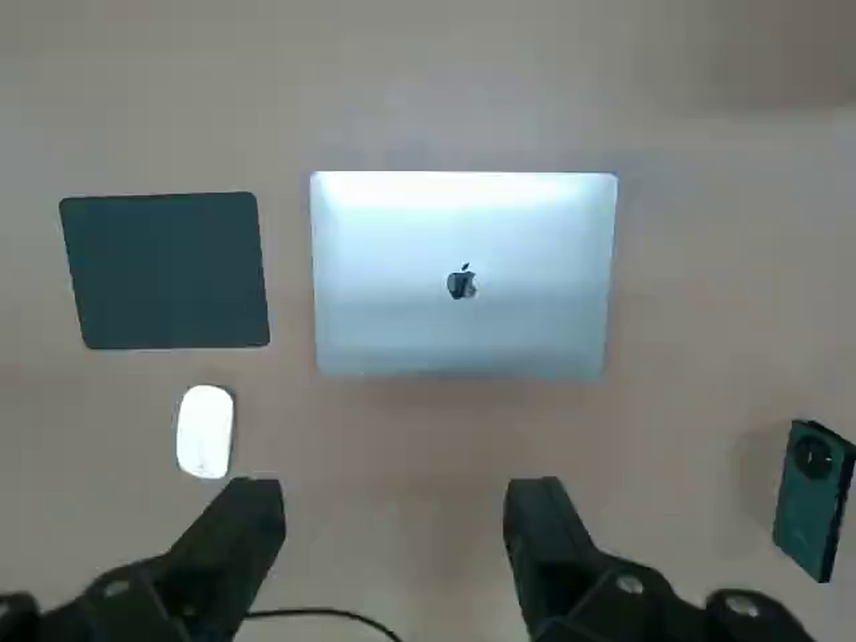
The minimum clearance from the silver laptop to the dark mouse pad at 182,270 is 5.4 cm.
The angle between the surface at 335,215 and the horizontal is 2°.
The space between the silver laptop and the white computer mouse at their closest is 9.9 cm.
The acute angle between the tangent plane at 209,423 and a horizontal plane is 4°.
